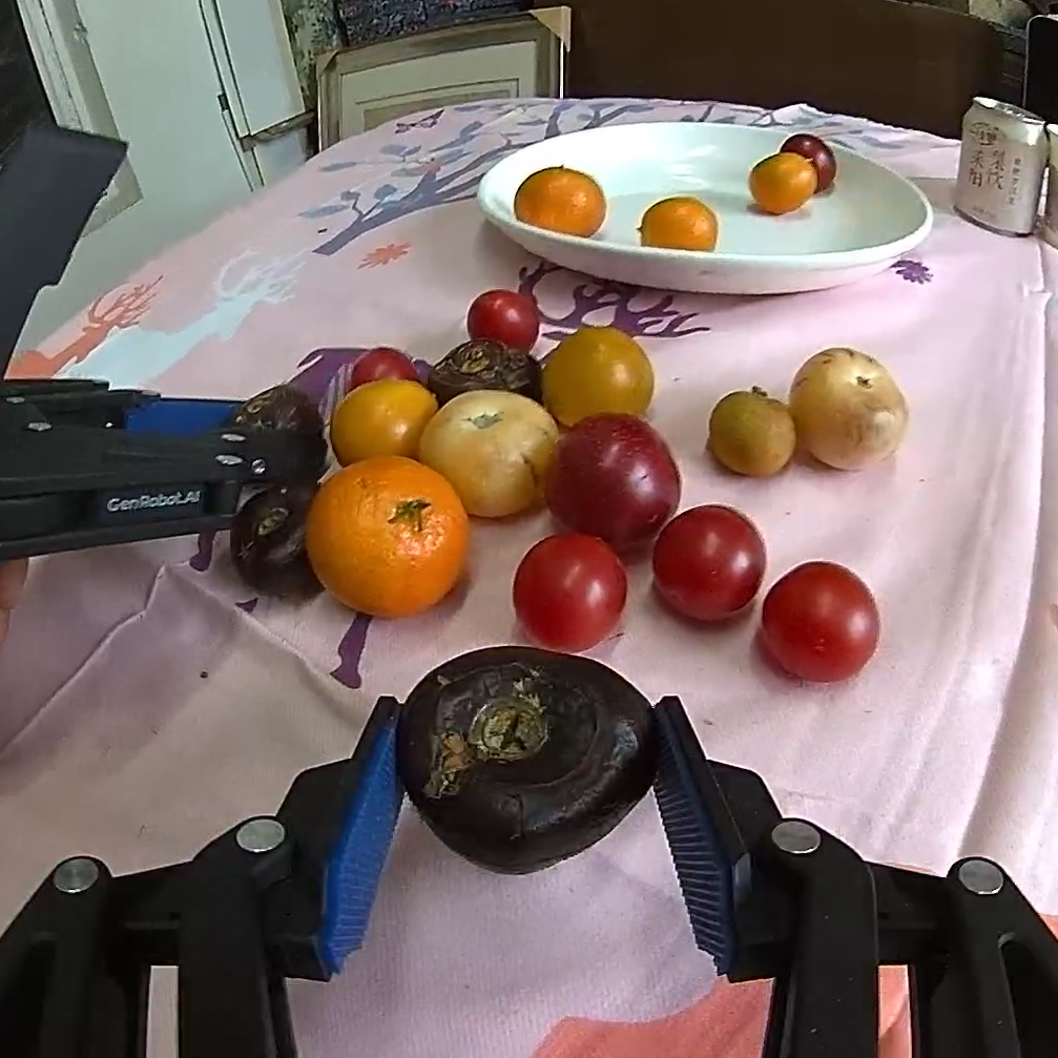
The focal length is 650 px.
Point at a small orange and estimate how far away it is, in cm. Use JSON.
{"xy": [384, 523], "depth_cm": 16.3}
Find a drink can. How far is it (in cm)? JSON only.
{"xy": [1002, 140], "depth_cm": 26.8}
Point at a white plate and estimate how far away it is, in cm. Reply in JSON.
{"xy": [856, 229], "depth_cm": 30.0}
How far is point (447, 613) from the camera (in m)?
0.183
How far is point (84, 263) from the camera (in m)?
0.995
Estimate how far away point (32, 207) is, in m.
0.095
